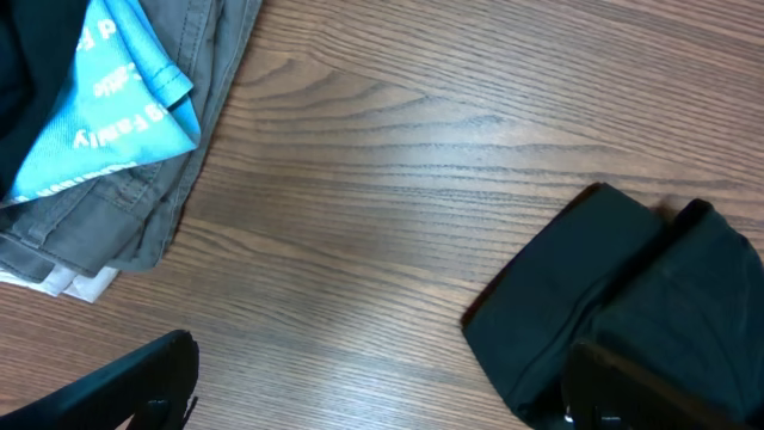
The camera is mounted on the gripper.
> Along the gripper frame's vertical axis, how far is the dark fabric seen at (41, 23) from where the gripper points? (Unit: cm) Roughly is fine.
Up by 7cm.
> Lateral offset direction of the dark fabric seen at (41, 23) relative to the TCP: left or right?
Left.
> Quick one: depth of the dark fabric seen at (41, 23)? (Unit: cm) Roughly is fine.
17cm.
